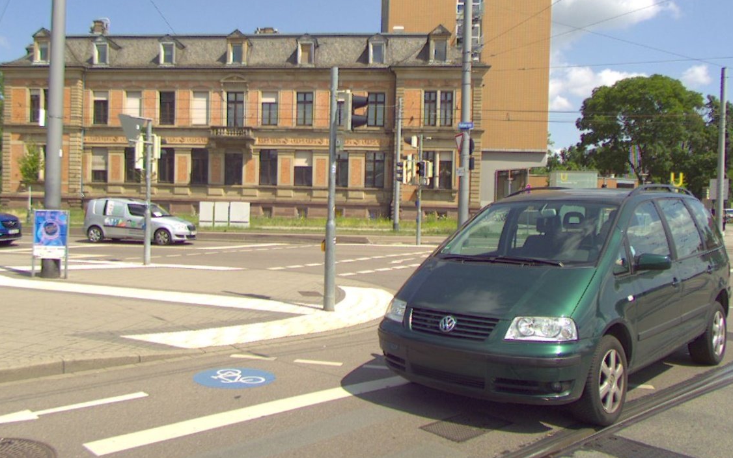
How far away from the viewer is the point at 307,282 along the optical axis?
42.2 ft

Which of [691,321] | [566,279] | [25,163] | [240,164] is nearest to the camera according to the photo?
[566,279]

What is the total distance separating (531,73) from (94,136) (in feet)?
158

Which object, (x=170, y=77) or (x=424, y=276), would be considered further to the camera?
(x=170, y=77)

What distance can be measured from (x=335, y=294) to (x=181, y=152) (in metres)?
38.4

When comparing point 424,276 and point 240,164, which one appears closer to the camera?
point 424,276

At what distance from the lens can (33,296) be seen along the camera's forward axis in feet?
29.9

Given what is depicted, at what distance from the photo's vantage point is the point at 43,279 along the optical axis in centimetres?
1110

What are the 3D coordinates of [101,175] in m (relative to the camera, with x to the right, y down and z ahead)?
(-20.27, -3.94, 47.50)

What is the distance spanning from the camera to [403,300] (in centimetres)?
546

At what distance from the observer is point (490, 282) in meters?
5.07

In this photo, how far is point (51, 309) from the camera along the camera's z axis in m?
8.16

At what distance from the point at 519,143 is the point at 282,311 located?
6815 cm

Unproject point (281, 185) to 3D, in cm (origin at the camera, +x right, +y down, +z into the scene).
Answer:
(-624, -308, 4671)

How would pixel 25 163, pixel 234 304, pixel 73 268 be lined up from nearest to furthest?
1. pixel 234 304
2. pixel 73 268
3. pixel 25 163

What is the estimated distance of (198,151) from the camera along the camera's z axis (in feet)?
154

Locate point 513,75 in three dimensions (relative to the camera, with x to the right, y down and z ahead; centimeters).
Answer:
(1620, -1649, 7386)

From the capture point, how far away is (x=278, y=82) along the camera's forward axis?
46.6m

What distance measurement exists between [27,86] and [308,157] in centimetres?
2190

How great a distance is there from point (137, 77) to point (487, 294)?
46.8 m

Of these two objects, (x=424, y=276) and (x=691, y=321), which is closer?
(x=424, y=276)

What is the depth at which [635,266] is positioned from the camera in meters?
5.29

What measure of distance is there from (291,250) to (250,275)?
22.0 ft
